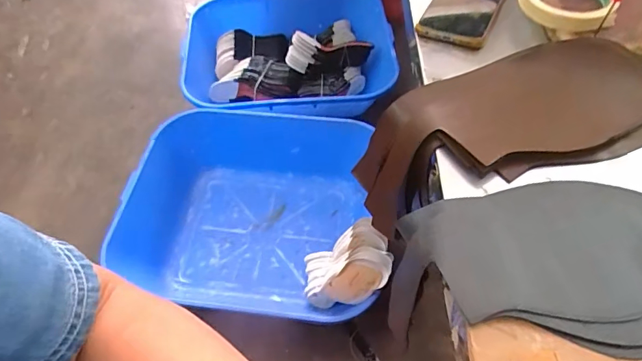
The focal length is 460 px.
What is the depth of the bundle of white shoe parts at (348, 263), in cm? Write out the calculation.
Endpoints: (305, 296), (387, 239)
Physical size ≈ 20.9 cm
Size in the image = √((387 − 305)² + (296 − 239)²) = 100 px
Distance from the camera = focal length × physical size ÷ size in the image = 460 × 20.9 ÷ 100 = 96.1 cm
